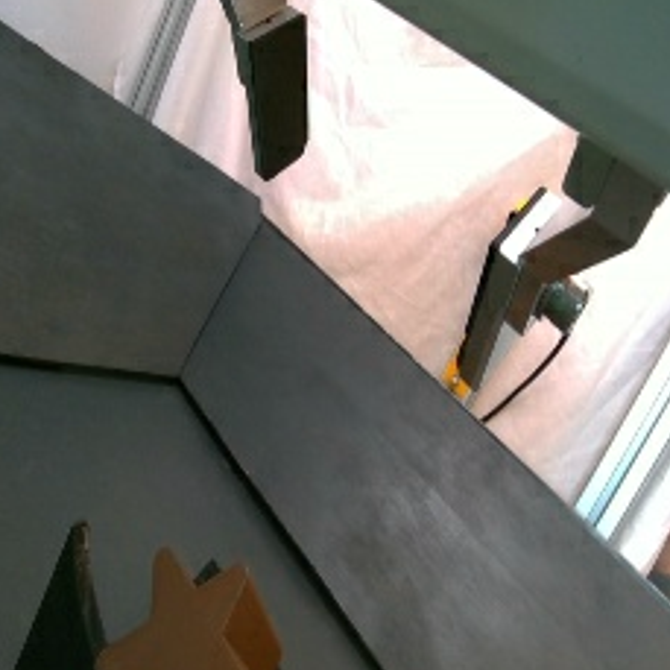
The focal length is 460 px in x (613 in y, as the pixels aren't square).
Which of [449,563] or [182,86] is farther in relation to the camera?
[182,86]

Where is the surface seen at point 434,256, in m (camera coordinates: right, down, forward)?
(0.127, -0.076, 0.584)

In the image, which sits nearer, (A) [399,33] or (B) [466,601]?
(B) [466,601]

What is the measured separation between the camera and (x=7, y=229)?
357 millimetres

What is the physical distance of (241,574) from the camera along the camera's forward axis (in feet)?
0.535

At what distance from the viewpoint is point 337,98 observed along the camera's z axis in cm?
68.8

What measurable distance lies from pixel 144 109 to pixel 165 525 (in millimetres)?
761

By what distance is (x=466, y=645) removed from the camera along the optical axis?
13.84 inches

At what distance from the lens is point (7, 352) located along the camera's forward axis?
1.143ft

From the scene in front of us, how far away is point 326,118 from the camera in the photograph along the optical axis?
692mm

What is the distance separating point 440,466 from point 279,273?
266mm

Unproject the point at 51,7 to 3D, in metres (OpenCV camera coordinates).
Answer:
(-0.504, -0.437, 0.811)

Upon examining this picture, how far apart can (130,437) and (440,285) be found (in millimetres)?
383

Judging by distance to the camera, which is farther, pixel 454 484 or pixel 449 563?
pixel 454 484

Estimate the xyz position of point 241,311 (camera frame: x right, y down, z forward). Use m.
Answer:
(-0.109, -0.020, 0.536)

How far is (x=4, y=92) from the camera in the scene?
36.7cm

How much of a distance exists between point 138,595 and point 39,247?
0.236m

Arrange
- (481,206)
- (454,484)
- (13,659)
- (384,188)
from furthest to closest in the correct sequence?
(384,188)
(481,206)
(454,484)
(13,659)

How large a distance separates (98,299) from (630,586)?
498mm

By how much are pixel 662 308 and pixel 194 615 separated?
51.6 centimetres

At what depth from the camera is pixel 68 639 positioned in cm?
17.6

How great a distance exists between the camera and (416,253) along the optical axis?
1.945ft

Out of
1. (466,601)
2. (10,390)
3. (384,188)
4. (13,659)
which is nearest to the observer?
(13,659)
